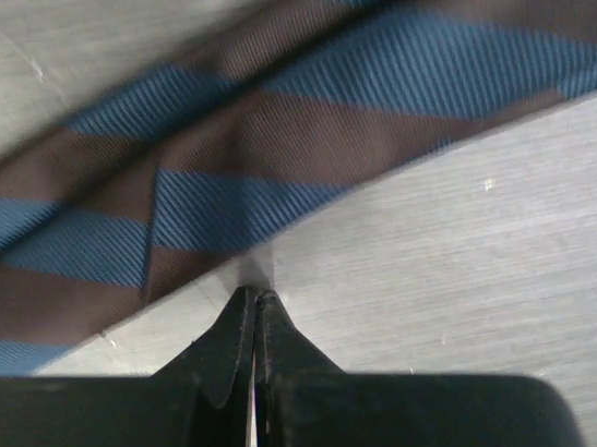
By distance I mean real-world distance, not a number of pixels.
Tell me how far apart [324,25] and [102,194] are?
0.065 metres

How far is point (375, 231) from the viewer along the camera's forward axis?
0.142 metres

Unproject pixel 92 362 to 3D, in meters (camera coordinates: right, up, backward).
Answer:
(-0.071, -0.048, -0.155)

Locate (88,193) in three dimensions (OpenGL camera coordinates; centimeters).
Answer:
(-5.2, 0.7, -11.3)

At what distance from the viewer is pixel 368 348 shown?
0.570 ft

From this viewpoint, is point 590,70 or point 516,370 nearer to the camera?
point 590,70

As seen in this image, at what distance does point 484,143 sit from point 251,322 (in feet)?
0.254

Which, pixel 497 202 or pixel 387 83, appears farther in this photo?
pixel 497 202

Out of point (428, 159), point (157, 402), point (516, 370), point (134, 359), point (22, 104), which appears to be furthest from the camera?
point (516, 370)

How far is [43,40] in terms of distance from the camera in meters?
0.096

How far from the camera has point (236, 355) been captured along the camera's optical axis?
8.8 cm

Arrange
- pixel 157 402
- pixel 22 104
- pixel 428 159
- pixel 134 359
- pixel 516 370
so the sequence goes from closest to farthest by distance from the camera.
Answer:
pixel 157 402
pixel 22 104
pixel 428 159
pixel 134 359
pixel 516 370

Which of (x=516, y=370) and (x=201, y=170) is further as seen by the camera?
(x=516, y=370)

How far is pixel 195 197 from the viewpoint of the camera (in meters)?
0.114

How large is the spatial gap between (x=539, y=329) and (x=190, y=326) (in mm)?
131

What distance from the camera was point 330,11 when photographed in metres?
0.102

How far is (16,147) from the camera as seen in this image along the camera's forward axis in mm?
108

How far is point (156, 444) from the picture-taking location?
0.031 meters

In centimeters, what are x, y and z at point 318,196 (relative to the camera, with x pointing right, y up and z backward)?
(0.5, 0.7, -12.0)

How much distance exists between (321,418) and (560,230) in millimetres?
147

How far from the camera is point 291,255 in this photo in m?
0.142

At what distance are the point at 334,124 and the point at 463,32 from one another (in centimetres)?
3.3
